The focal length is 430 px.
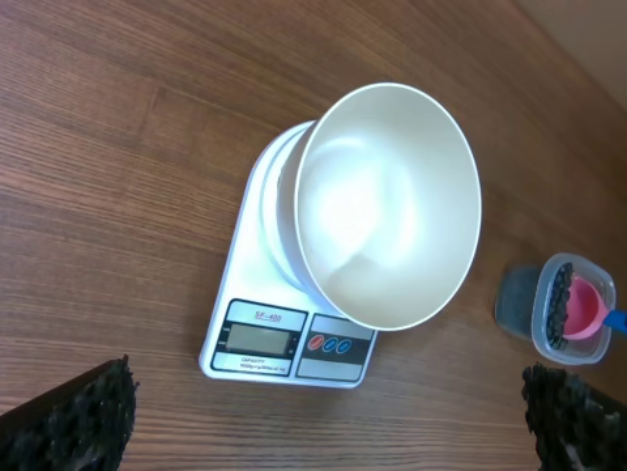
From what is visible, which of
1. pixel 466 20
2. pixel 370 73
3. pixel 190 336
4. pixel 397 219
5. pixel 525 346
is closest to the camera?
pixel 190 336

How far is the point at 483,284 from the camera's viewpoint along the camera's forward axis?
489 millimetres

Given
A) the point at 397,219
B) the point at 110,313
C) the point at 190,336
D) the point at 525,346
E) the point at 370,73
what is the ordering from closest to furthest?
the point at 110,313 < the point at 190,336 < the point at 397,219 < the point at 370,73 < the point at 525,346

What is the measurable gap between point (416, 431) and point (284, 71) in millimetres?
378

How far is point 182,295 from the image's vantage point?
0.318 m

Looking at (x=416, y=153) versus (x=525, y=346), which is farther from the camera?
(x=525, y=346)

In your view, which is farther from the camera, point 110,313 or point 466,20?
point 466,20

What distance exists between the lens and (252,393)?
1.141ft

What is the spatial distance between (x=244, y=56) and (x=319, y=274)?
0.180 meters

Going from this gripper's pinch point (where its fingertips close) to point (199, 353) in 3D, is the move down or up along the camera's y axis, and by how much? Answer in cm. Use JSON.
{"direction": "down", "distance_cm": 5.5}

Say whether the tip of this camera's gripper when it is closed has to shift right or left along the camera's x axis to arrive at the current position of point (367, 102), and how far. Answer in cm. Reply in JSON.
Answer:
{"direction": "right", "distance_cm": 3.2}

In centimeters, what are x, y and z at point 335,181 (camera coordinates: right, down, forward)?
(1.8, -4.3, 34.1)

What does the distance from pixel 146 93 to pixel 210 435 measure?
257mm

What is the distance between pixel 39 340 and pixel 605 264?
0.726m

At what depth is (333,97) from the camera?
378 mm

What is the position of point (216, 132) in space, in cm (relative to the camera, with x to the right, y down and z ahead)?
(-7.3, -7.8, 32.7)

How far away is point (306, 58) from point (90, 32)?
161 mm

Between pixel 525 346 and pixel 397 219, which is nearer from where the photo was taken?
pixel 397 219

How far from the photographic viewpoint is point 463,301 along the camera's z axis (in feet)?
1.546

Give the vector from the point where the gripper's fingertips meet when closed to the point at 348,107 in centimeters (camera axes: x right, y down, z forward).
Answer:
(1.8, -11.8, 18.5)

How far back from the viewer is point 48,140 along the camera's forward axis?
0.902ft

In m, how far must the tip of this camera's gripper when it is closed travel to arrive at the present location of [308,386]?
0.296

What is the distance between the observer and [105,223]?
0.291 m

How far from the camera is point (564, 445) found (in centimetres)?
8.2

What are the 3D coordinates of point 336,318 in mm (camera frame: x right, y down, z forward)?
(20, 70, 359)

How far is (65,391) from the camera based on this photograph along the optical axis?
0.078m

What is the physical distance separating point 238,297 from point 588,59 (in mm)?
583
